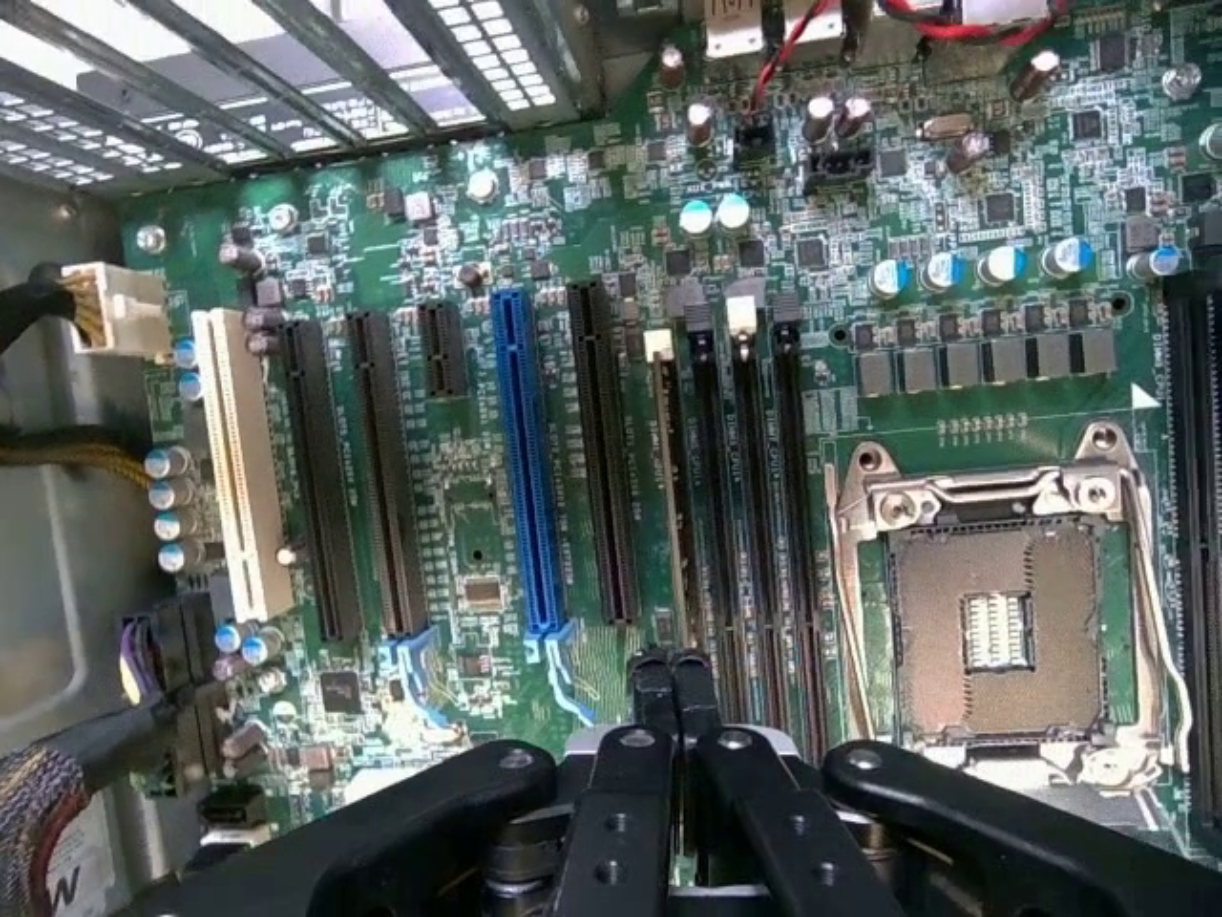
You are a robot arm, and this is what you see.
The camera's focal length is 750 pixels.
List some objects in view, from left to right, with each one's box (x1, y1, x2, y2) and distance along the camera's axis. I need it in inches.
- red wire: [29, 791, 88, 917]; 6.0 in
- white power connector: [61, 262, 172, 359]; 7.8 in
- green motherboard: [124, 4, 1222, 852]; 7.6 in

